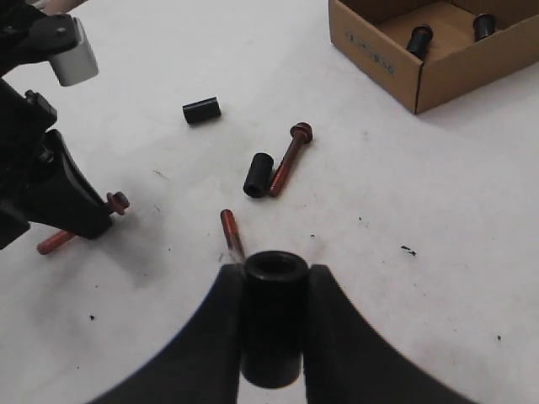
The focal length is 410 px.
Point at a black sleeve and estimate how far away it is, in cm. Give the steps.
Position in the image: (274, 324)
Opposite edges: (269, 388), (277, 250)
Apparent span = sqrt((277 - 269)^2 + (388 - 250)^2) = 138 px
Actual span ≈ 3.7 cm
Distance from the camera = focal length * actual span / apparent span = 410 * 3.7 / 138 = 11.0 cm
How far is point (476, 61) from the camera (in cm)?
34.3
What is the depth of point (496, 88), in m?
0.366
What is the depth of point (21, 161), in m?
0.235
